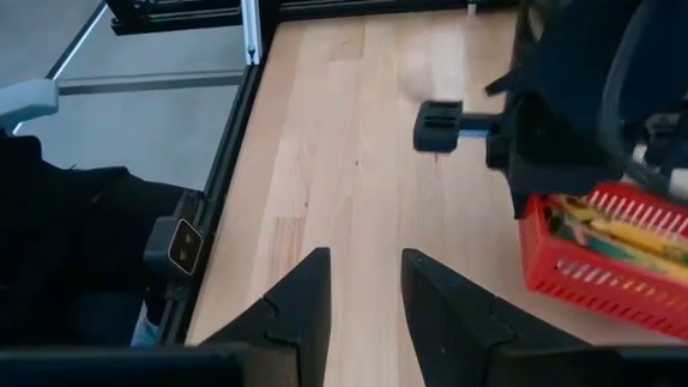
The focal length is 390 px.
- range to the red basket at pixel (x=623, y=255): 262 mm.
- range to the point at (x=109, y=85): 2051 mm.
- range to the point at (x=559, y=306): 325 mm.
